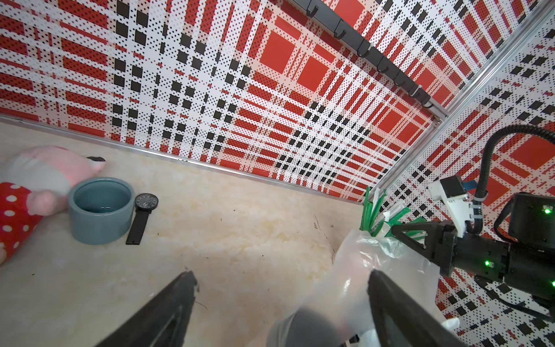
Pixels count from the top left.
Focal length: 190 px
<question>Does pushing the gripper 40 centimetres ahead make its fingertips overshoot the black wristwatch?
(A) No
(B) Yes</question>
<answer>B</answer>
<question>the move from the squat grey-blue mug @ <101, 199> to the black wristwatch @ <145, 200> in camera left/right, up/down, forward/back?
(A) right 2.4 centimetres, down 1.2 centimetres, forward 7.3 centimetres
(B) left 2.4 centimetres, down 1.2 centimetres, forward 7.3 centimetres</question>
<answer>A</answer>
